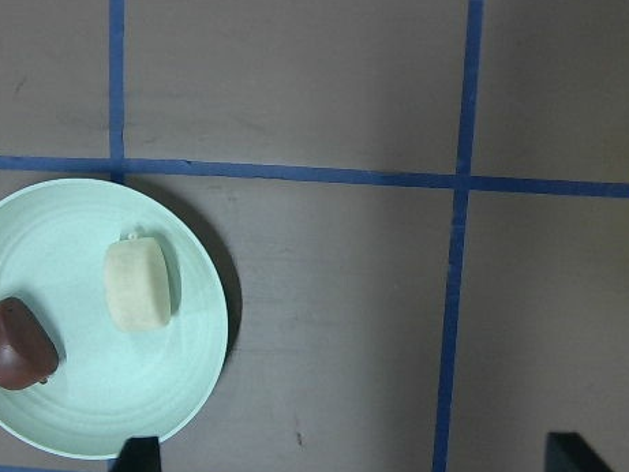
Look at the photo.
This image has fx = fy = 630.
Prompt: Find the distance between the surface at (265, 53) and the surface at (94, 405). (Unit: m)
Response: Around 0.284 metres.

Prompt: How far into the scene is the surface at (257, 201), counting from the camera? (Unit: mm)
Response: Around 444 millimetres.

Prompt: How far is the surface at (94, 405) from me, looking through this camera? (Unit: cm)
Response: Around 46.7 centimetres.

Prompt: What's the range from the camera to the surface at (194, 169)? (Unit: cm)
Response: Around 44.3 centimetres.

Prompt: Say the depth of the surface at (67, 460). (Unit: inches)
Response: Around 18.8 inches.

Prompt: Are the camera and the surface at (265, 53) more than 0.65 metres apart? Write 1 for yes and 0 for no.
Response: 0

